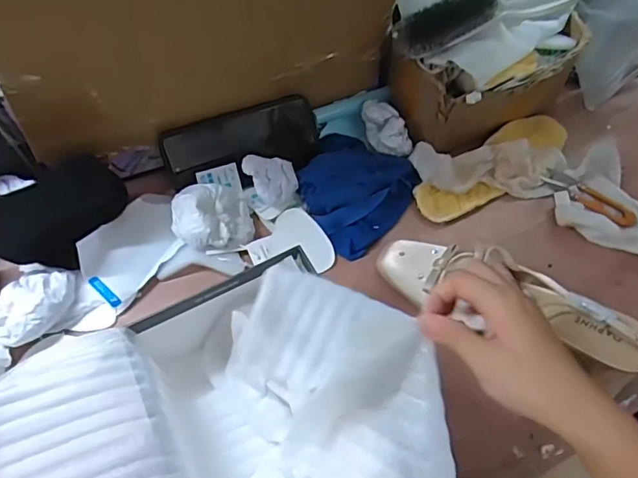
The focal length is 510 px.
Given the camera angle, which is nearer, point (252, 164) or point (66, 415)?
point (66, 415)

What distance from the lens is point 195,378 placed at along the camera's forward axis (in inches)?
17.83

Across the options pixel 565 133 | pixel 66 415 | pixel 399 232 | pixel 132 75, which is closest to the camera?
pixel 66 415

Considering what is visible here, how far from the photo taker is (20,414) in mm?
357

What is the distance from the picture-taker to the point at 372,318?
1.203 feet

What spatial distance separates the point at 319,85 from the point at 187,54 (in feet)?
0.460

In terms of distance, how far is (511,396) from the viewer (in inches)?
12.22

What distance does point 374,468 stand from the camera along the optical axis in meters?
0.337

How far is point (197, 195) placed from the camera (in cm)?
52.7

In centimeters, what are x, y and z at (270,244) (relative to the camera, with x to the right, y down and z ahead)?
(-5.1, 0.6, 54.2)

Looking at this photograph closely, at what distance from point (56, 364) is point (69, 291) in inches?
5.41

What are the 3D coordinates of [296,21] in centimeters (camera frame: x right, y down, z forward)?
(-2.1, -21.2, 50.4)

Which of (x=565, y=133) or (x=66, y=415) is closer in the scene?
(x=66, y=415)

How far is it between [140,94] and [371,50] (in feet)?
0.799

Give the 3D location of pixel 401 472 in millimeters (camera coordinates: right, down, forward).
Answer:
(53, 148, 324)

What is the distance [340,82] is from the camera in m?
0.568

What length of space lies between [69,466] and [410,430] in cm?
22.1

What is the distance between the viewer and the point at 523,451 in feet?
1.395

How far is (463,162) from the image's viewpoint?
1.803ft

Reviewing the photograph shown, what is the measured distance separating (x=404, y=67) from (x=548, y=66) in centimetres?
15.0

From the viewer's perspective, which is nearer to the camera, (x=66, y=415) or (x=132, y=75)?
(x=66, y=415)

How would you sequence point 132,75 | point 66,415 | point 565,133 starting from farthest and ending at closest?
point 565,133 → point 132,75 → point 66,415

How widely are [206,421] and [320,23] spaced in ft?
1.274
